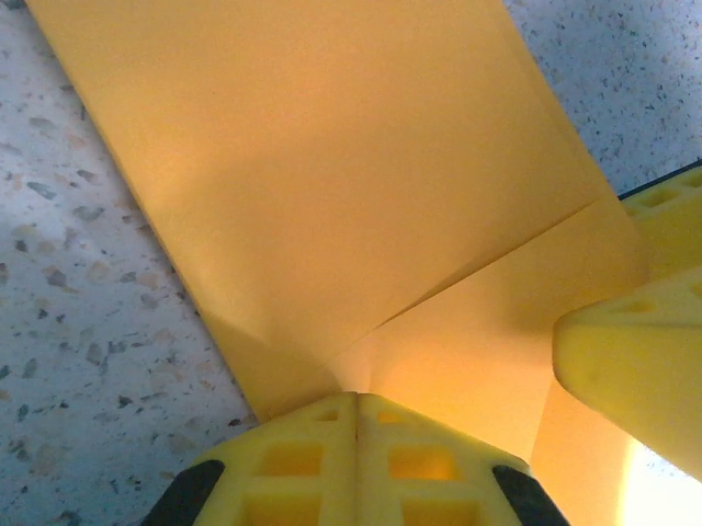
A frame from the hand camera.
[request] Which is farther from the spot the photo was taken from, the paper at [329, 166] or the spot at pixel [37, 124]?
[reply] The farther one is the paper at [329, 166].
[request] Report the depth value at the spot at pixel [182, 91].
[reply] I'd say 77 millimeters.
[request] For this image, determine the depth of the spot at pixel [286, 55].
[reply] 86 millimeters or so.
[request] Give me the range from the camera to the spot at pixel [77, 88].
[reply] The depth is 71 millimeters.
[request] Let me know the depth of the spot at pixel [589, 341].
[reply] 76 millimeters from the camera.
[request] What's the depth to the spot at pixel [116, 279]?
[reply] The camera is 75 millimeters from the spot at pixel [116, 279].
